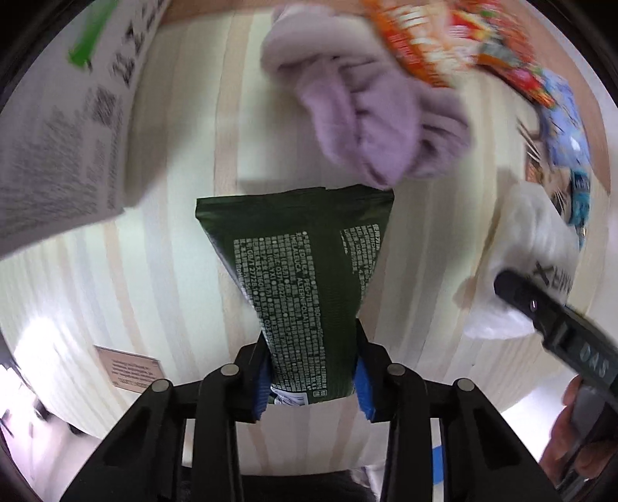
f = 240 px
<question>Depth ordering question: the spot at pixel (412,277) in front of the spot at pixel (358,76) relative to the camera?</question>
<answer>no</answer>
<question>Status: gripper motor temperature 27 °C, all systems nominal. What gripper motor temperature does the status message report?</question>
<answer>27 °C</answer>
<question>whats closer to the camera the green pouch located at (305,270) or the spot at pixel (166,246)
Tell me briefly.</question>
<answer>Closer: the green pouch located at (305,270)</answer>
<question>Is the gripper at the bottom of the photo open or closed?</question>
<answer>The gripper is partly open, with its jaws apart on either side of an item.</answer>
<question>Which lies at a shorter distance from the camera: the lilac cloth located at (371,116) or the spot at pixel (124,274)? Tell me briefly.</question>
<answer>I'd say the lilac cloth located at (371,116).</answer>
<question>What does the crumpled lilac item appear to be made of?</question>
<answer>It appears to be made of soft fabric.</answer>
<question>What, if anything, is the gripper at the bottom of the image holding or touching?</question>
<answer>It is holding a dark green packet with pale printed text.</answer>
